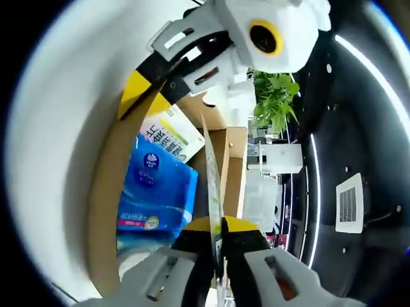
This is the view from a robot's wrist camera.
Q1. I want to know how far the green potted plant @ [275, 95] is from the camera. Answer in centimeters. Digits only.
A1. 51.7

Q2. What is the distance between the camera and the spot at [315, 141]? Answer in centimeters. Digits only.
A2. 352.6

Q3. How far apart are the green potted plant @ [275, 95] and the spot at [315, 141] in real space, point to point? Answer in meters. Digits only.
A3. 4.305

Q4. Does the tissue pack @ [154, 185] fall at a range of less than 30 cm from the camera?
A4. Yes

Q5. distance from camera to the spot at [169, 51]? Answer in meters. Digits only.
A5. 0.079

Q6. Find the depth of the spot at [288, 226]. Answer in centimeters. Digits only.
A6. 472.0

